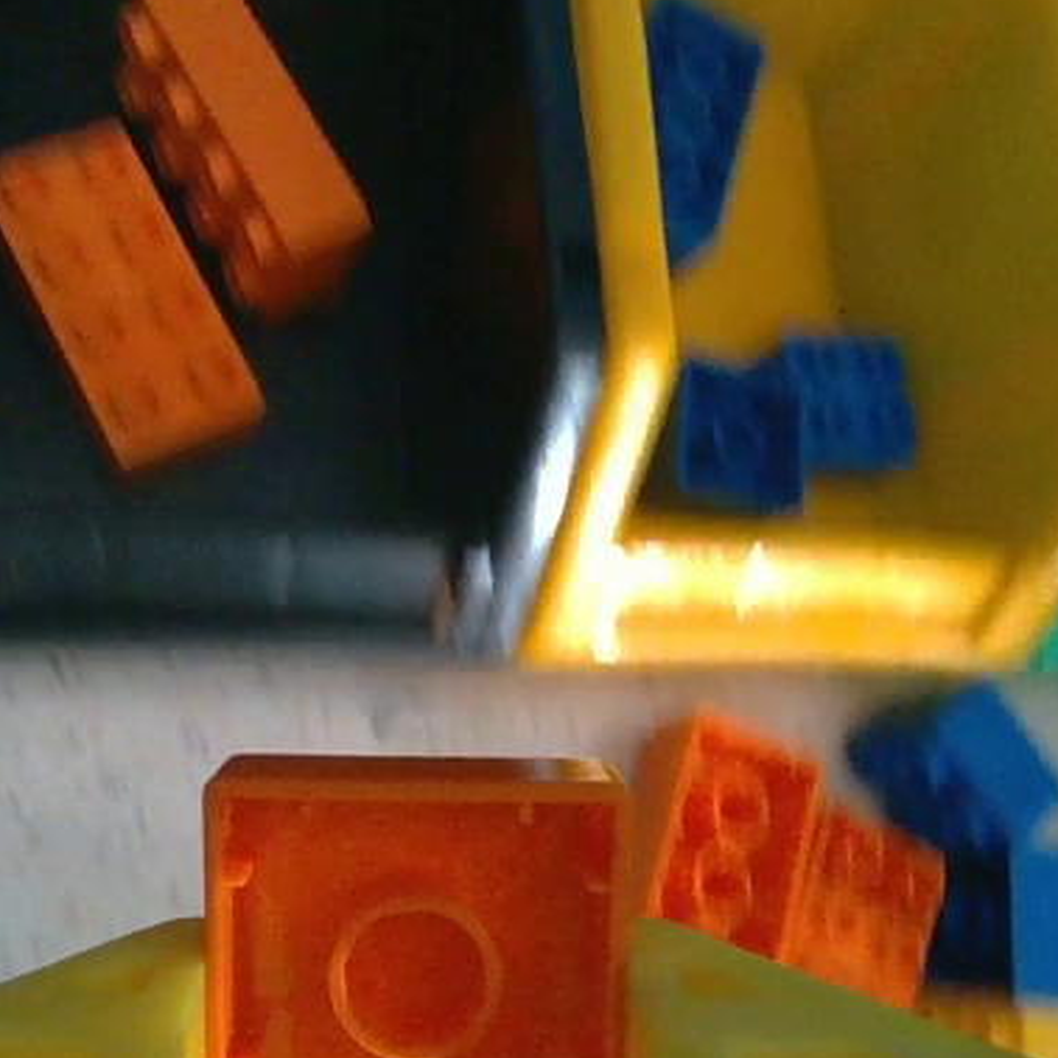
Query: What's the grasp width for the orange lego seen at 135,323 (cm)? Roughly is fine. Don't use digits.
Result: three centimetres
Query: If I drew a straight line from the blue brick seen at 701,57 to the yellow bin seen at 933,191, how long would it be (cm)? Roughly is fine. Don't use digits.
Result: six centimetres
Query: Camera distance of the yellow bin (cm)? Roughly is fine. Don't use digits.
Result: twenty-six centimetres
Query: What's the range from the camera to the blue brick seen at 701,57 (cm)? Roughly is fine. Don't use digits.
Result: twenty-six centimetres
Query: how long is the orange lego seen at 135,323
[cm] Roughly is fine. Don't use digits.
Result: seven centimetres
